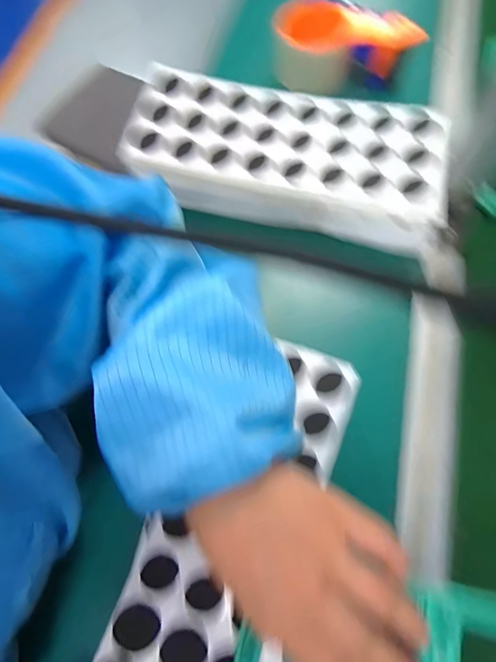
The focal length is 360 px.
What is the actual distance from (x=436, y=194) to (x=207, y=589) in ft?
1.276

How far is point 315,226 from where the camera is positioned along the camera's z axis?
0.379m

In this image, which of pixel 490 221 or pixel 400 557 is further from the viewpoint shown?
pixel 490 221

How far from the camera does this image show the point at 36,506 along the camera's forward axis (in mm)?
209

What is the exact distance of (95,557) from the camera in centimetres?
30.9

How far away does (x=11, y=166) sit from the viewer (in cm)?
20.2

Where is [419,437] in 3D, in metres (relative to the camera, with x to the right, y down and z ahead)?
(0.152, 0.094, 0.317)

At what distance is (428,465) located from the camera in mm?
306

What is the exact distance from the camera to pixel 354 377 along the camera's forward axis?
0.322 metres

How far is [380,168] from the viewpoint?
13.73 inches

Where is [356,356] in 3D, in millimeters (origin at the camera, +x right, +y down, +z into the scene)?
(118, 27, 391)

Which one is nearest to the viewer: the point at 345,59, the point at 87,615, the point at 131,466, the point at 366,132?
the point at 131,466

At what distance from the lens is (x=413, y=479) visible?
30.1 cm

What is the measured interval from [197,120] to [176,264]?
0.240m

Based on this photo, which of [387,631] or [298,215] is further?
[298,215]

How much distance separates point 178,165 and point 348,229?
184 mm

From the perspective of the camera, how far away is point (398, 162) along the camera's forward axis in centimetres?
34.5

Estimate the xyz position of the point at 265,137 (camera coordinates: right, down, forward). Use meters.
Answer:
(0.018, -0.197, 0.366)

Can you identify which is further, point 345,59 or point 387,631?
point 345,59

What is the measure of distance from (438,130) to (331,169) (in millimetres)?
112

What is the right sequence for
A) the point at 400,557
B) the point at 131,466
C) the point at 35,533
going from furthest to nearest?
1. the point at 35,533
2. the point at 400,557
3. the point at 131,466

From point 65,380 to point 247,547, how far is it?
154 mm
